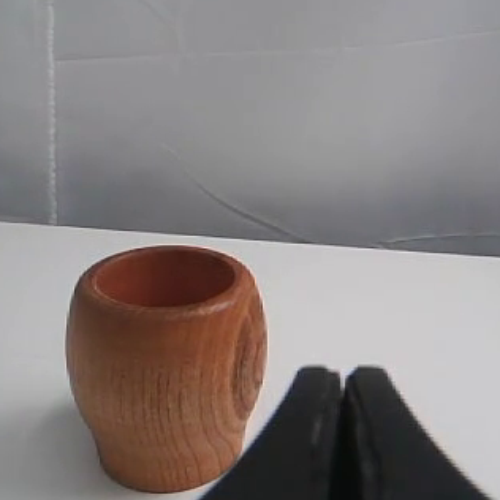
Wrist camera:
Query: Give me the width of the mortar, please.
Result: 10.5 cm
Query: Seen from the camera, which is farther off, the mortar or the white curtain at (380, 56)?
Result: The white curtain
